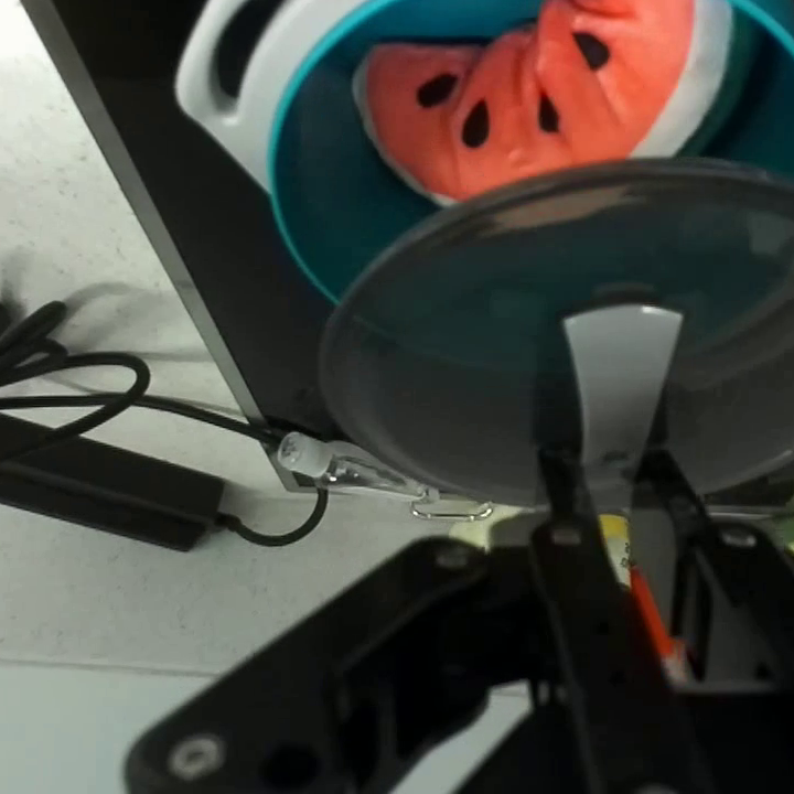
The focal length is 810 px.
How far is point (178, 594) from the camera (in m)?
0.53
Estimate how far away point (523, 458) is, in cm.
18.3
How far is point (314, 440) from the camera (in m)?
0.42
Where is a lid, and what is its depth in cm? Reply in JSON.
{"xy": [450, 342], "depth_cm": 15.4}
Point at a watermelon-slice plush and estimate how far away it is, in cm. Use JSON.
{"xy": [515, 110], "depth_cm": 19.4}
